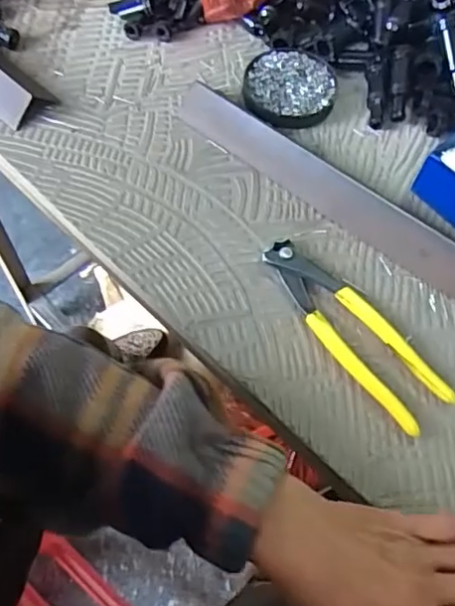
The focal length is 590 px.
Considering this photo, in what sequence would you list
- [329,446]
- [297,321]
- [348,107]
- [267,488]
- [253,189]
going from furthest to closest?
[348,107] > [253,189] > [297,321] > [329,446] > [267,488]

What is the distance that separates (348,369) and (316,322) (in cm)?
3.9

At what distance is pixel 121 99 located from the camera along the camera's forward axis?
0.53m

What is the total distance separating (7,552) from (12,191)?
105.0 centimetres

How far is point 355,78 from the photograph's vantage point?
562 mm

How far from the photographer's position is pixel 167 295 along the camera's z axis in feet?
1.43

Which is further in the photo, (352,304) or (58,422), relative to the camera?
(352,304)

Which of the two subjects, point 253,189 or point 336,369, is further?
point 253,189

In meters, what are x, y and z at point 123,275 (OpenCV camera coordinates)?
(-0.079, -0.021, 0.445)

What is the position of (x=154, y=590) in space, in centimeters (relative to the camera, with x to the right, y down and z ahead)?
(-13.0, 50.5, 106.7)

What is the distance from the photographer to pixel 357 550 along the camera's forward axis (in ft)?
1.05

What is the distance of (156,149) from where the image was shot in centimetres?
50.3

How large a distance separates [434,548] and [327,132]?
33.7 cm

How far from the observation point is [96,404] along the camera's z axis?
1.092 ft

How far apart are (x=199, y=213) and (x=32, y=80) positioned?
0.684 feet

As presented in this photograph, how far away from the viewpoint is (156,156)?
0.50 m

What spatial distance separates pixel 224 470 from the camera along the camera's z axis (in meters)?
0.32

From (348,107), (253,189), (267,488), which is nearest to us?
(267,488)

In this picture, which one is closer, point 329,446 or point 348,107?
point 329,446

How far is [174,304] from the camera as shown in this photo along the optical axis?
43.4 centimetres

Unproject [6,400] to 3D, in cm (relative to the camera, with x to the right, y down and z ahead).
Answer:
(-12.2, 5.4, 32.5)

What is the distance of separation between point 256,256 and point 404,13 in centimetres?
28.1

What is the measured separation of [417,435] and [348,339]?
0.08 metres
